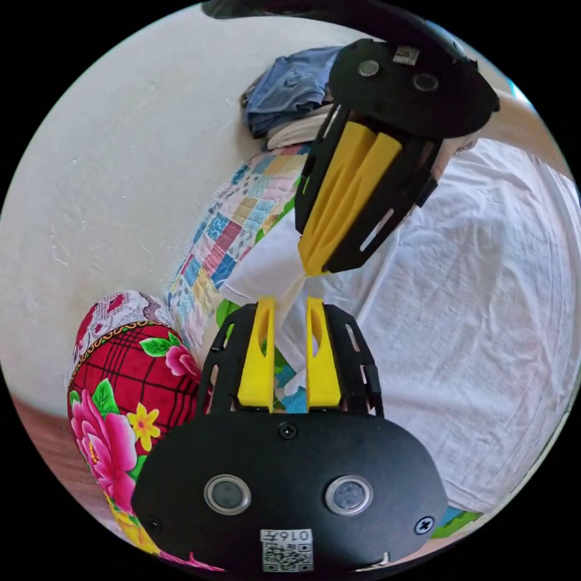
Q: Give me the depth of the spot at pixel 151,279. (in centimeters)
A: 40.4
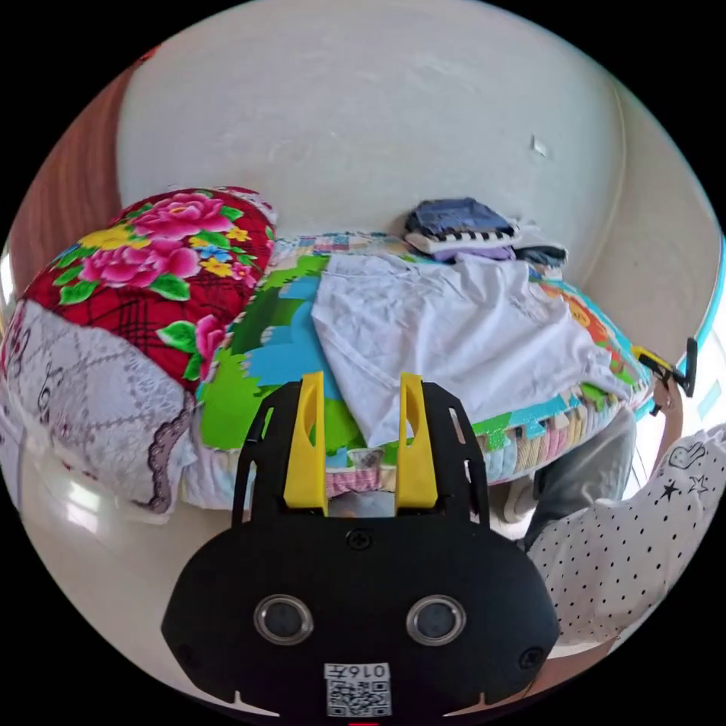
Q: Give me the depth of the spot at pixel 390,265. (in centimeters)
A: 56.8
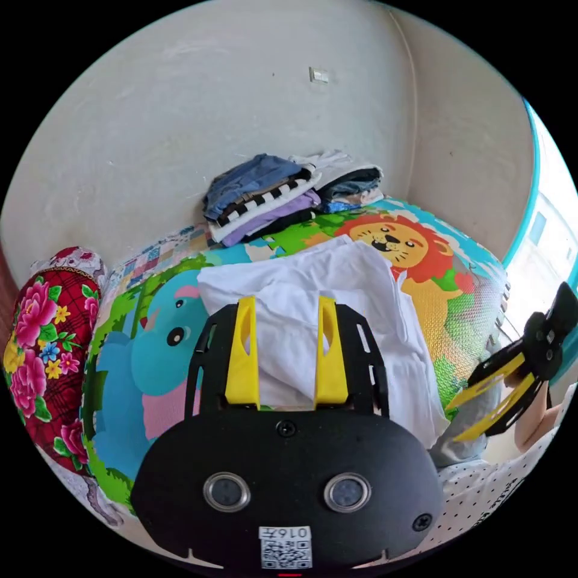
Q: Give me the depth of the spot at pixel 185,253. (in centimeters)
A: 52.7
